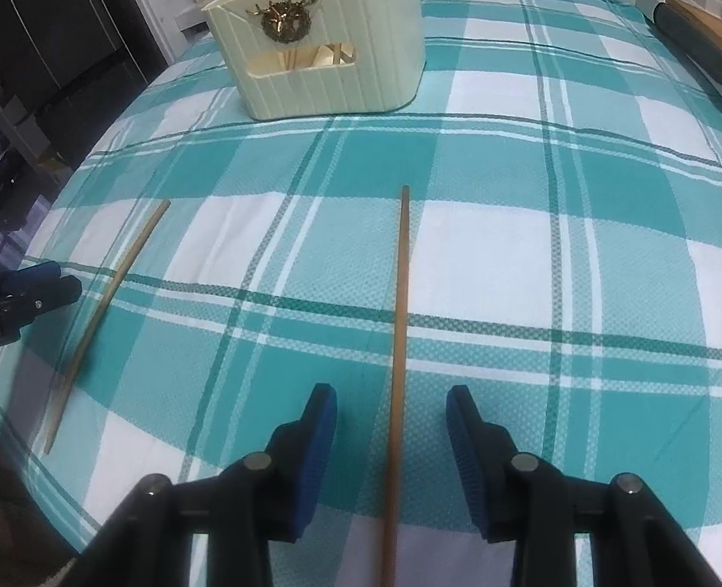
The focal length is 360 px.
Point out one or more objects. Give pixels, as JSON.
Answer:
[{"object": "dark roll", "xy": [693, 46]}]

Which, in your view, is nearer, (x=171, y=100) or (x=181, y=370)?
(x=181, y=370)

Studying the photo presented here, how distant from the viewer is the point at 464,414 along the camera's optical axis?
95 millimetres

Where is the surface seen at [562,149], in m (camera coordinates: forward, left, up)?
(0.209, -0.140, 0.102)

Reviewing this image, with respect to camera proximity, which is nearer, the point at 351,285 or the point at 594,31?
the point at 351,285

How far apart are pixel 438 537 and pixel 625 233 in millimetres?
193

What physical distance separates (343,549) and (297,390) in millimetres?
79

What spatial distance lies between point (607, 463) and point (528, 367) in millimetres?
61

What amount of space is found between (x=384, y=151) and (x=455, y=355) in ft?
0.499

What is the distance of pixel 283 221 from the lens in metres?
0.224

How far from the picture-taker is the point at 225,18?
200 mm

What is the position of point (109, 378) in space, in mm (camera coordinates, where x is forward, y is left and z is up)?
(197, 174, -57)

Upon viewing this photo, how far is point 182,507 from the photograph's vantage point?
0.062 metres

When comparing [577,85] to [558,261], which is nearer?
[558,261]

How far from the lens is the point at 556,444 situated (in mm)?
130

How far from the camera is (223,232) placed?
232 mm

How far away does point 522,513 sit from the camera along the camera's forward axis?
59mm

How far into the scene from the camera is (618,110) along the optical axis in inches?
8.72
